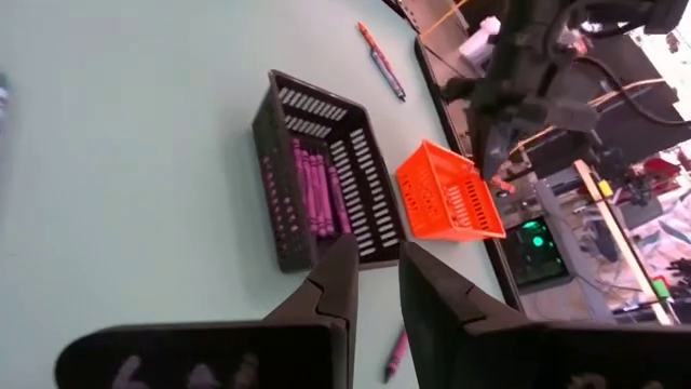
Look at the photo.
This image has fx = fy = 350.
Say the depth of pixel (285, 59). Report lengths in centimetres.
Roughly 36.8 cm.

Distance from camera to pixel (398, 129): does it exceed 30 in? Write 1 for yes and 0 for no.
0

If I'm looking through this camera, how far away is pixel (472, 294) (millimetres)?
Around 70 mm.

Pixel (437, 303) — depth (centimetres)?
Pixel (437, 303) sits about 6.9 cm away.

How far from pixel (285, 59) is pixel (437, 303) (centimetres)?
My estimate is 35.2 cm.

